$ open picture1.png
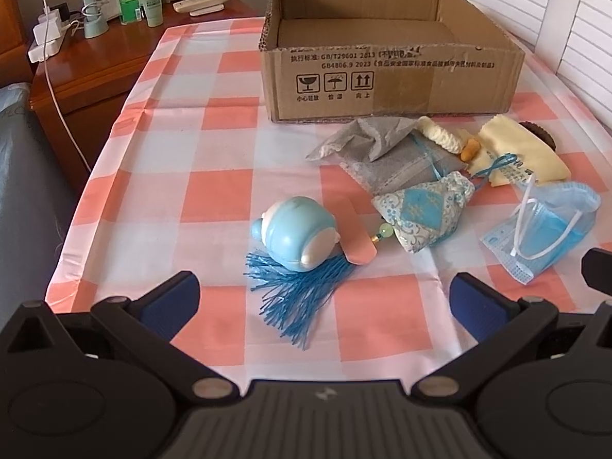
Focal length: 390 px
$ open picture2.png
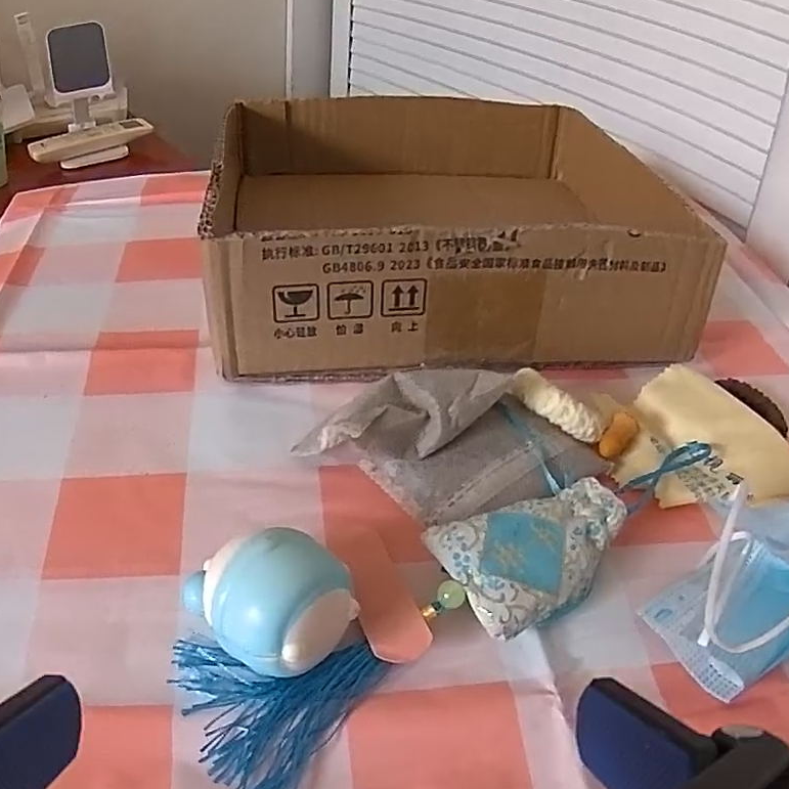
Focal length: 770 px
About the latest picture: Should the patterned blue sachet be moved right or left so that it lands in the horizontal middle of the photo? Left
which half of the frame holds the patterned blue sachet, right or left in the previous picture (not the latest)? Right
